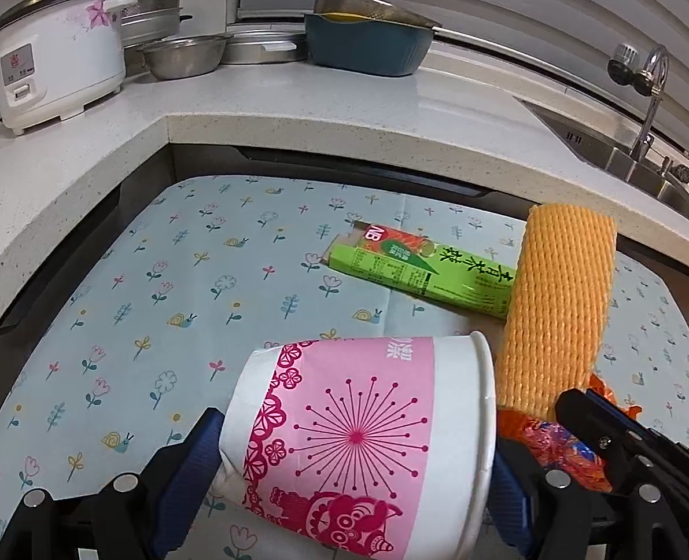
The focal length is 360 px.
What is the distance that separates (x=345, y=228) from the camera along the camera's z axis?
33.5cm

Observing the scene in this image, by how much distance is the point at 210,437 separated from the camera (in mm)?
97

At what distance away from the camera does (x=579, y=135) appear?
725mm

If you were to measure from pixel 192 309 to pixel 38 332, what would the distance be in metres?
0.145

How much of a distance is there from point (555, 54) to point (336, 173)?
0.819m

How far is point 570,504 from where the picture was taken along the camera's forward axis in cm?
5.7

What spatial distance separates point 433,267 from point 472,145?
0.182 m

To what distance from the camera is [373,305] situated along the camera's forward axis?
0.266m

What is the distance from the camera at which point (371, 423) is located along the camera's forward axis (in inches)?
3.78

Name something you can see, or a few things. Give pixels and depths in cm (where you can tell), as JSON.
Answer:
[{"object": "green drink carton", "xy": [424, 269], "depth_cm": 27.2}, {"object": "white rice cooker", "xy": [60, 58]}, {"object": "speckled counter", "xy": [280, 110], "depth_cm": 37.2}, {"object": "blue basin", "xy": [367, 44], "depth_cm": 54.1}, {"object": "flowered tablecloth", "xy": [135, 313], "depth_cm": 24.0}]

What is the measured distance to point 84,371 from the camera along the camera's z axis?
19.6cm

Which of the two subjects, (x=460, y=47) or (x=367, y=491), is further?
(x=460, y=47)

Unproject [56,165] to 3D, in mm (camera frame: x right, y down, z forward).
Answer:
(-297, -129, 267)

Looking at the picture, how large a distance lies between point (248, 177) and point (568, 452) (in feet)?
1.350

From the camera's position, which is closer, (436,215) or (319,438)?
(319,438)

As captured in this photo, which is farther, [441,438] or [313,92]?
[313,92]

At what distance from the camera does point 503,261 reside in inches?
12.73

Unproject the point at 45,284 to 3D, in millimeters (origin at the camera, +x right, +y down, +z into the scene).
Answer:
(-251, -3, 222)
